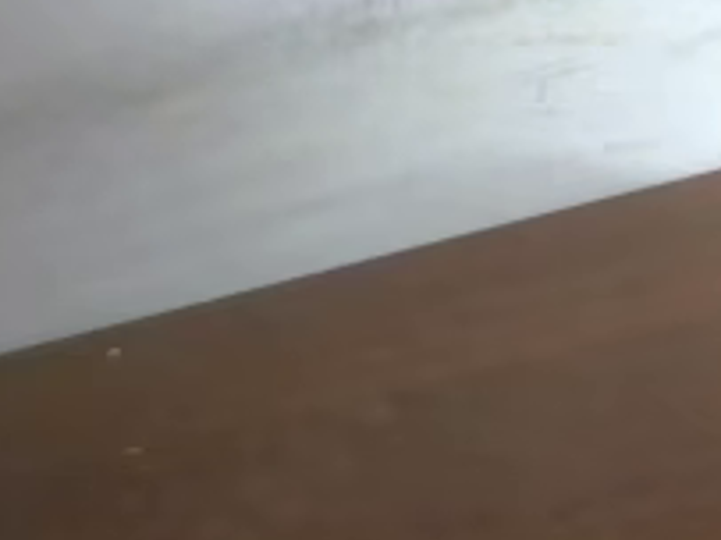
Input: Do you think pixel (587, 79) or pixel (644, 385) is closer to the camera?
A) pixel (587, 79) B) pixel (644, 385)
Output: B
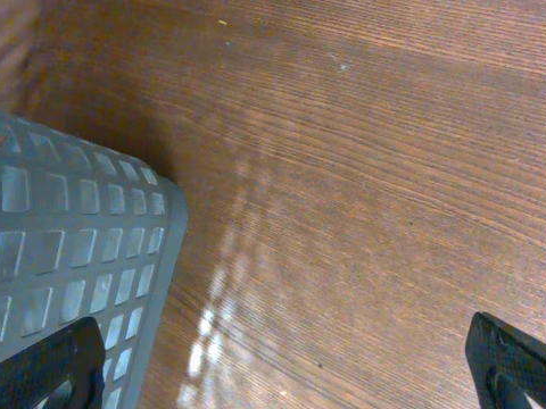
Input: Do you think pixel (14, 101) or pixel (217, 159) is closer to the camera?
A) pixel (14, 101) B) pixel (217, 159)
Output: B
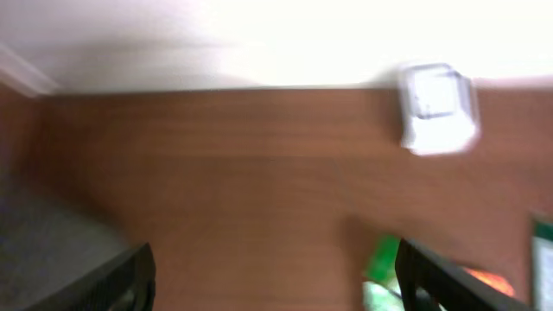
Input: Do you think pixel (69, 175) or pixel (530, 206) is closer to the camera?
A) pixel (69, 175) B) pixel (530, 206)
Output: B
